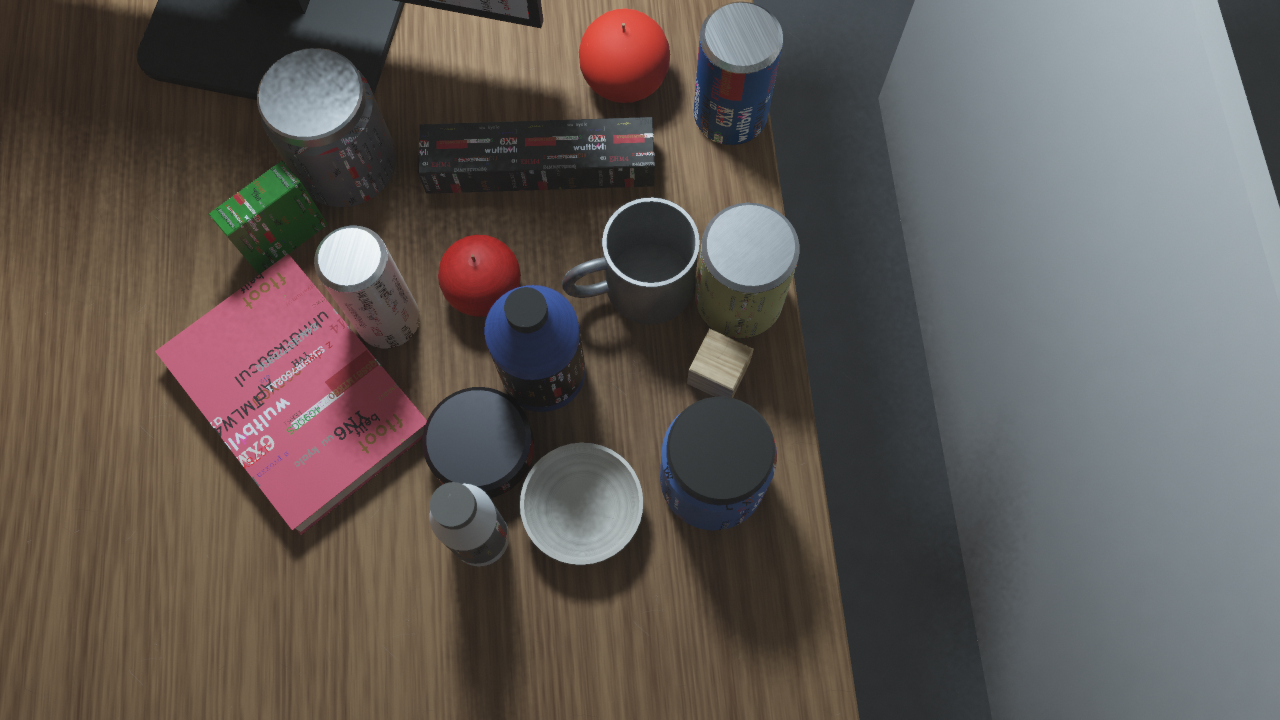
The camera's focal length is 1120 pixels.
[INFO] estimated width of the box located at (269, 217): 71mm
